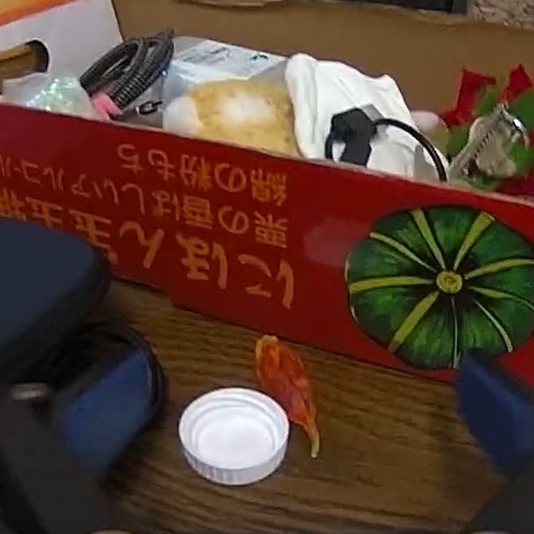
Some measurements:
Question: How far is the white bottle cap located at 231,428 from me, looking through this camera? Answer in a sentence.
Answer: The camera is separated from the white bottle cap located at 231,428 by 17.2 cm.

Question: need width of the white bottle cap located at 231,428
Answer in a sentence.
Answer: The white bottle cap located at 231,428 measures 3.0 cm across.

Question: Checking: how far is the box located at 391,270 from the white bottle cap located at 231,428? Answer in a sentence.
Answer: distance from the box located at 391,270 to the white bottle cap located at 231,428 is roughly 6.4 cm

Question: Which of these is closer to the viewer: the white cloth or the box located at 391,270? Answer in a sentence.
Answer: Looking at the white cloth and the box located at 391,270, the camera sits closer to the box.

